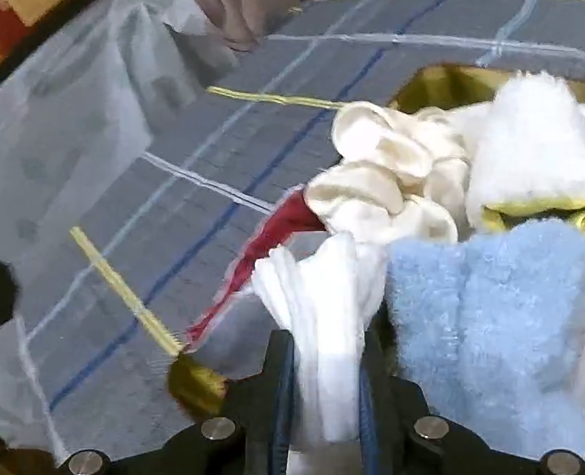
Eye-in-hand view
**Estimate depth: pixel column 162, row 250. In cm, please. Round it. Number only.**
32

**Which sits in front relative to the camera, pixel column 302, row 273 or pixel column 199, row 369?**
pixel column 302, row 273

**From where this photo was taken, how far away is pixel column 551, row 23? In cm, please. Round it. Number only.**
29

